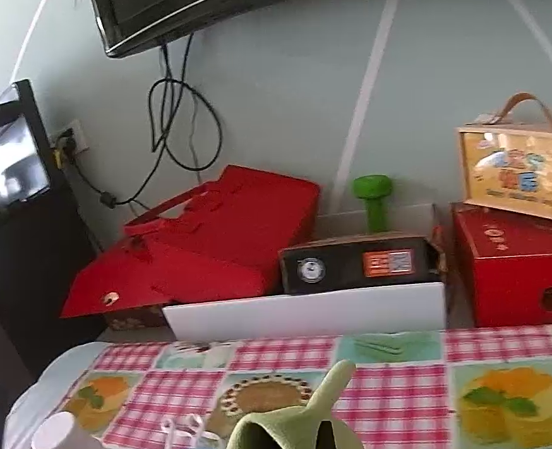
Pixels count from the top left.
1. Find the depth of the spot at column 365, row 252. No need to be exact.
18 in
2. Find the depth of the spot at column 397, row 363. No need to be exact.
14 in
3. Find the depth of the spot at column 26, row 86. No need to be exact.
29 in
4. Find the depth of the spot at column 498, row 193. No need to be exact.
21 in
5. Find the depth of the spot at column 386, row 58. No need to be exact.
25 in
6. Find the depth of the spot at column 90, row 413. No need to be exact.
16 in
